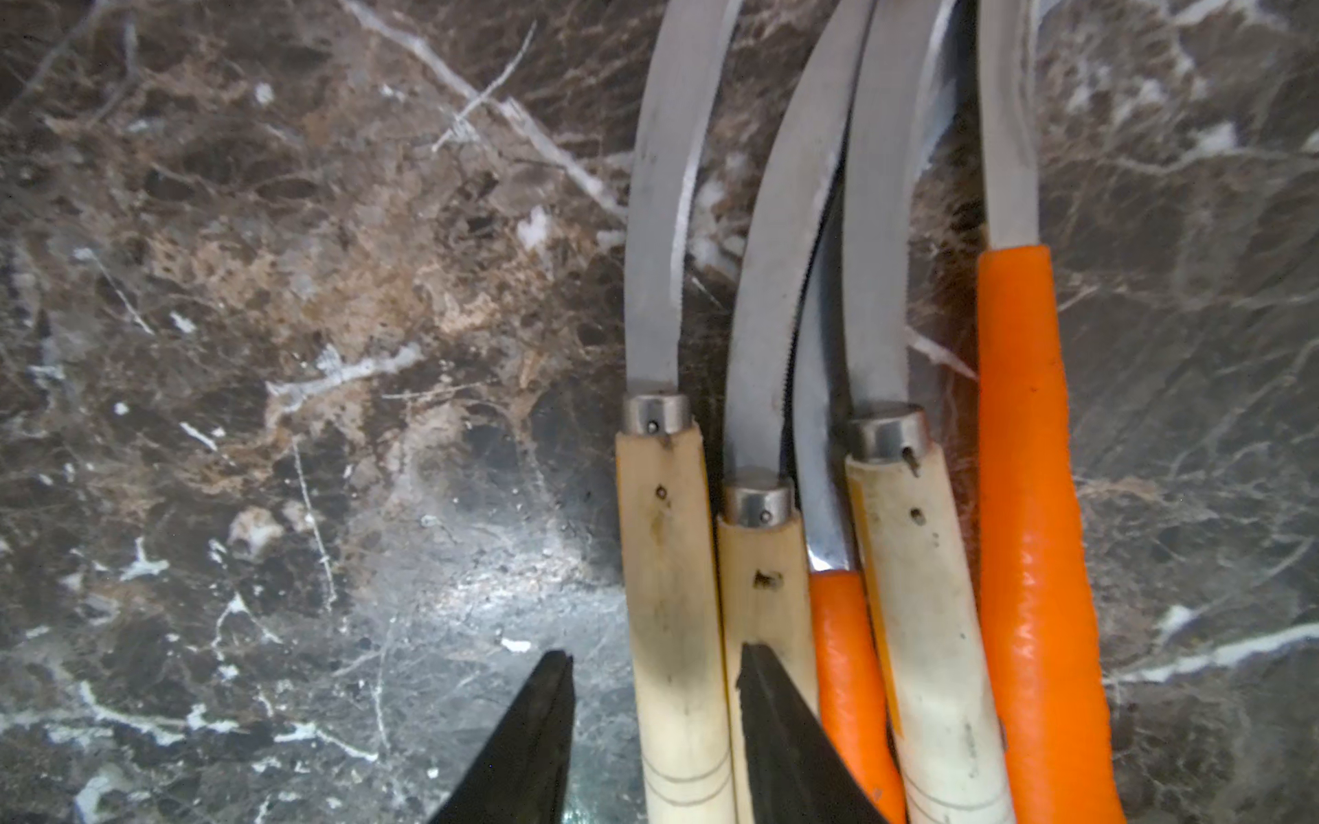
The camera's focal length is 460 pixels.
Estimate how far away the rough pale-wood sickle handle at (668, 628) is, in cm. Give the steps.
Actual span ≈ 2.1 cm
Edges: (629, 632), (719, 623)
Span in the image = √((719 - 629)² + (632 - 623)²) = 90 px
Depth = focal length × actual span / span in the image = 460 × 2.1 / 90 = 10.7 cm
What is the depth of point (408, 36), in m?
0.104
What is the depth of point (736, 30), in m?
0.102
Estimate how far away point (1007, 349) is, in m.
0.099
